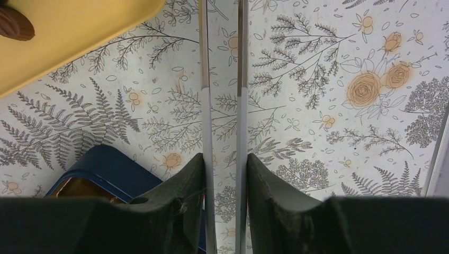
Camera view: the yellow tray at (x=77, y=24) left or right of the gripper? Left
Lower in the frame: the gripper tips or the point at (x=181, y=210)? The point at (x=181, y=210)
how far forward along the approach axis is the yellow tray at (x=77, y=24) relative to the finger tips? ~12.4 cm
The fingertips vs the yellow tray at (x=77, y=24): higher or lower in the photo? Lower
